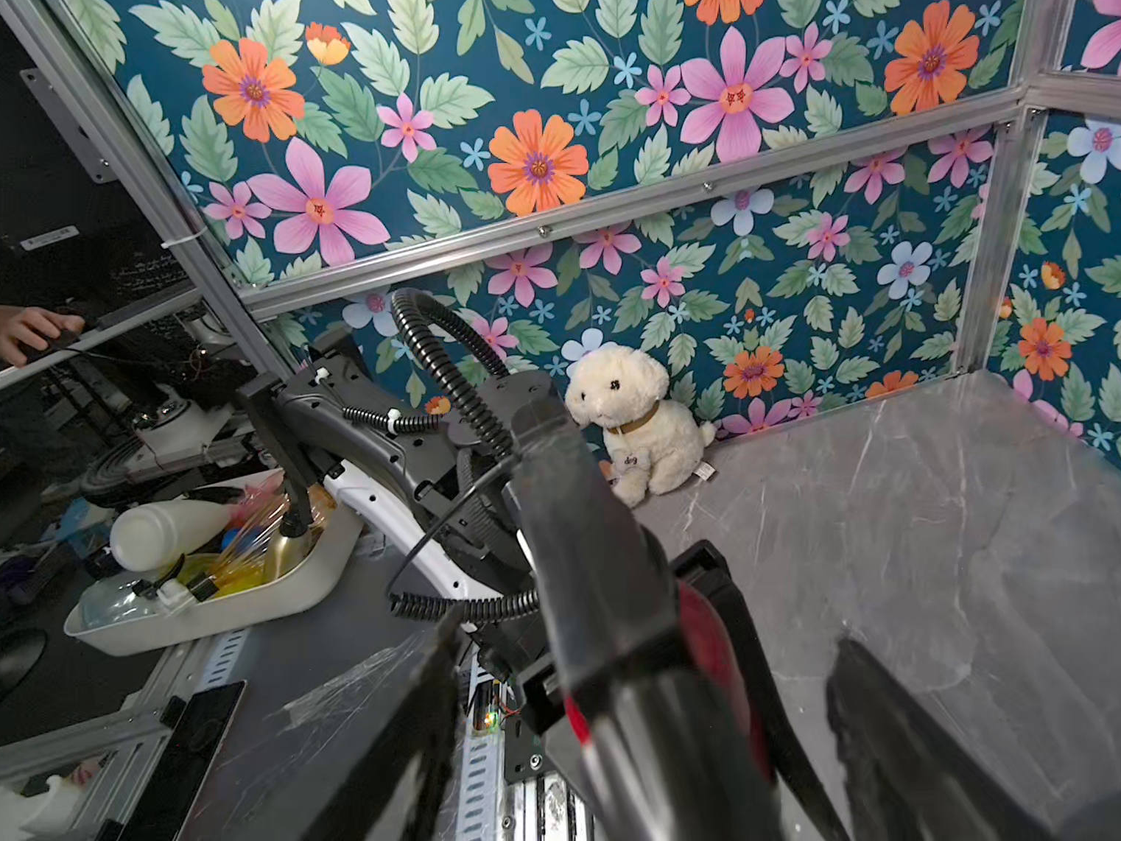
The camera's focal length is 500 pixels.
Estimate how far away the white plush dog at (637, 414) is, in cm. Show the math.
Actual size ~ 22.9 cm
Opposite edges: (599, 346), (678, 486)
Apparent size = sqrt((678 - 599)**2 + (486 - 346)**2) = 161 px
Depth = focal length * actual size / apparent size = 500 * 22.9 / 161 = 71.1 cm
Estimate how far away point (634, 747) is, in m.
0.07
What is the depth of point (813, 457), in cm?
75.5
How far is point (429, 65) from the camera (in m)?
0.53
